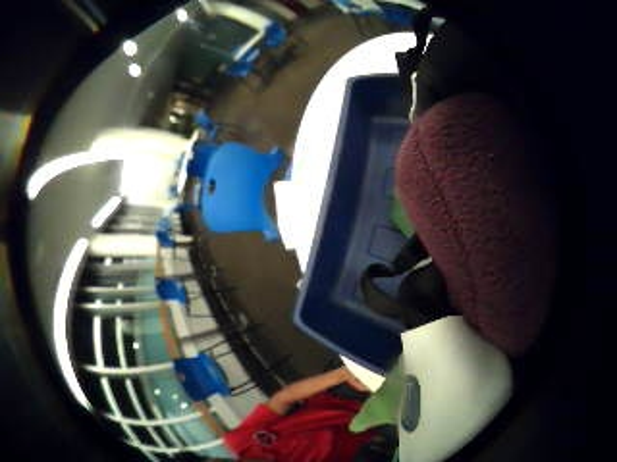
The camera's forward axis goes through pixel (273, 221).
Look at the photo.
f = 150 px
Q1. Range to the spot at pixel [355, 222]?
(a) 0.24 metres
(b) 0.53 metres
(c) 0.11 metres
A1. a

Q2. What depth would a depth sensor at the camera report for the spot at pixel [340, 264]?
(a) 0.25 metres
(b) 0.17 metres
(c) 0.36 metres
(d) 0.12 metres
A2. a

Q3. Find the real distance, not the image one, between the spot at pixel [340, 264] and the spot at pixel [355, 222].
(a) 0.08 metres
(b) 0.12 metres
A3. a

